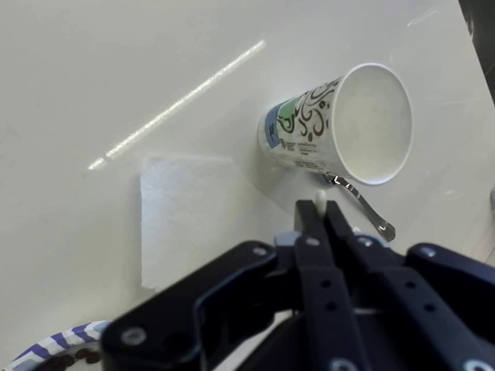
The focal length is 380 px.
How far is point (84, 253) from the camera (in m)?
0.283
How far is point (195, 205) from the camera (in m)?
0.325
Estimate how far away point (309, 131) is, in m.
0.279
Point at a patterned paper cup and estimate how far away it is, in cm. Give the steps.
Position in the image: (349, 133)
Edges: (318, 87), (364, 184)
Size in the image = sqrt((364 - 318)**2 + (184 - 87)**2) = 107 px
Real size ~ 7.9 cm
Distance from the camera = focal length * real size / size in the image = 380 * 7.9 / 107 = 28.1 cm
